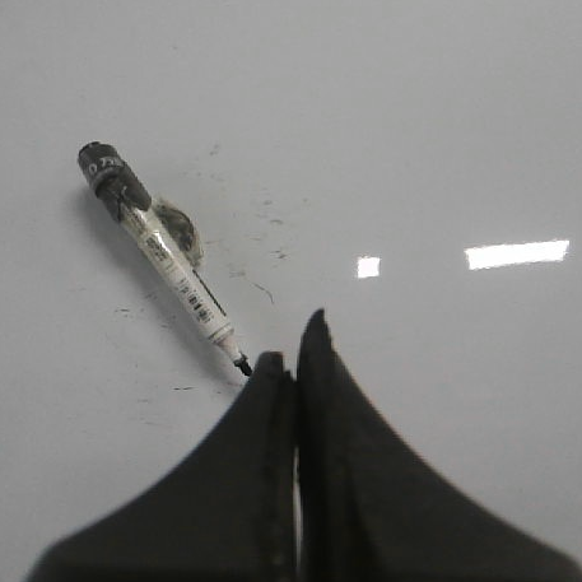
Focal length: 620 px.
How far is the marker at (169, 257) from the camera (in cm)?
30.2
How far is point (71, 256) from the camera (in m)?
0.330
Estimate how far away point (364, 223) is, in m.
0.329
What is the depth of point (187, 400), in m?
0.320
